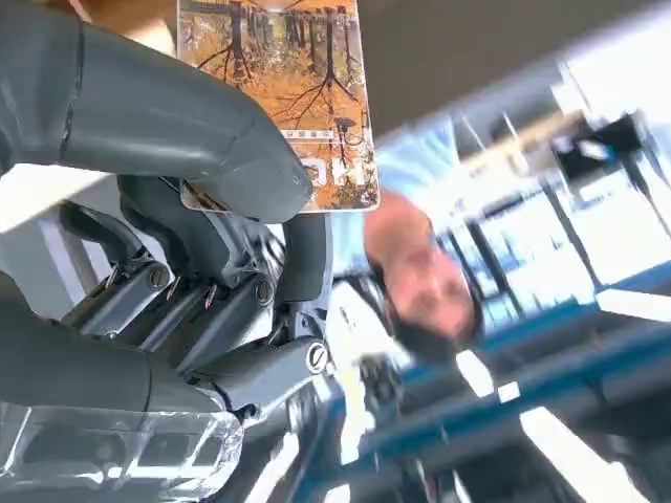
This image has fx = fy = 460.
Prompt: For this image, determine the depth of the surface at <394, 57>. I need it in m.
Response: 0.31

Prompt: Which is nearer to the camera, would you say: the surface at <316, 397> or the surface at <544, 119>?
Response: surface at <544, 119>

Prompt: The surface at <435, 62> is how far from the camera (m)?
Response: 0.30

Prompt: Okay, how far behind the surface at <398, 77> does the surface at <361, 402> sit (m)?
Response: 1.86

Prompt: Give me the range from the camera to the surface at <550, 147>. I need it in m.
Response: 2.79

